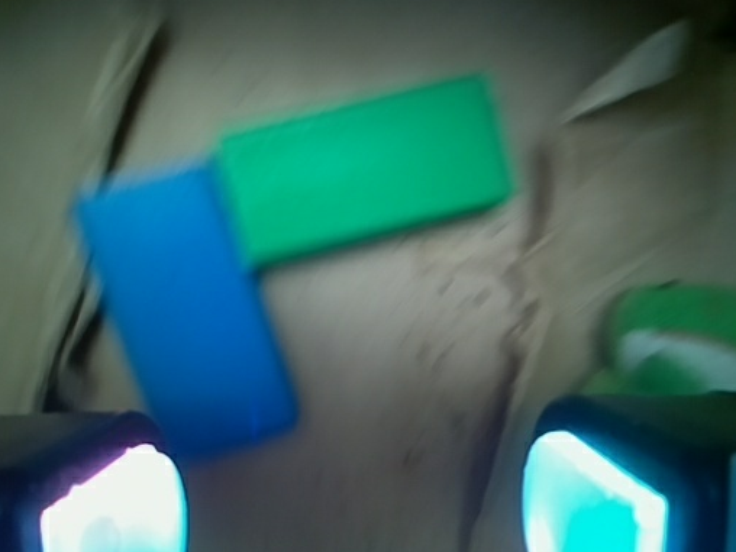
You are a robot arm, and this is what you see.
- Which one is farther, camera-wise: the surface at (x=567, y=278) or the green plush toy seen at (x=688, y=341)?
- The surface at (x=567, y=278) is farther.
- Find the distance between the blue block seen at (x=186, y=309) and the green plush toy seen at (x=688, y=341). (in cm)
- The distance is about 9.7cm.
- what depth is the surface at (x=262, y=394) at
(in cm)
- Estimated at 9.6cm.
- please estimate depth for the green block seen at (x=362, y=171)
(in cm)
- About 9.8cm from the camera.
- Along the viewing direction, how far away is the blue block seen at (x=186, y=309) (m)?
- 0.093m.
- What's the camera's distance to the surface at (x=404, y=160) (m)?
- It's about 0.099m away.
